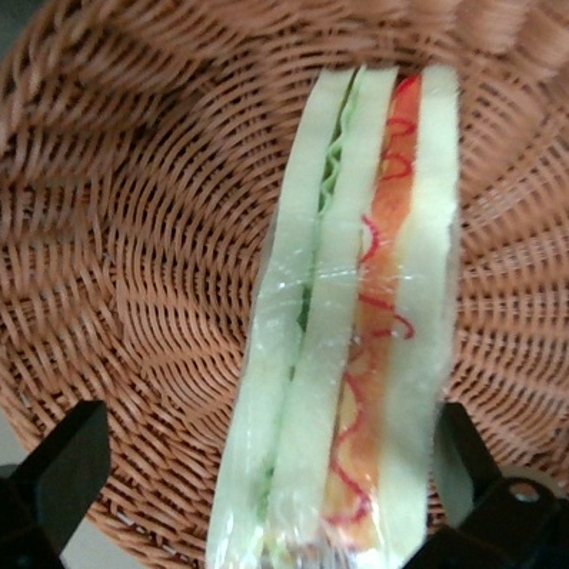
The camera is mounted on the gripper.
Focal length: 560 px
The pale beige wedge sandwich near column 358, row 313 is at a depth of 14.8 cm.
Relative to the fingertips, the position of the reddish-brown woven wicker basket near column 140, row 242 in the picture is higher.
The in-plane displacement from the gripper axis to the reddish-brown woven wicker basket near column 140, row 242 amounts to 6.3 cm left and 3.6 cm up.
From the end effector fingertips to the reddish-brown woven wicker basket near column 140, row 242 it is 10.9 cm.
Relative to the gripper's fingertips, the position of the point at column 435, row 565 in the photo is lower.
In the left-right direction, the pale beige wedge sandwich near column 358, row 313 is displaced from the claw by 2.3 cm right.
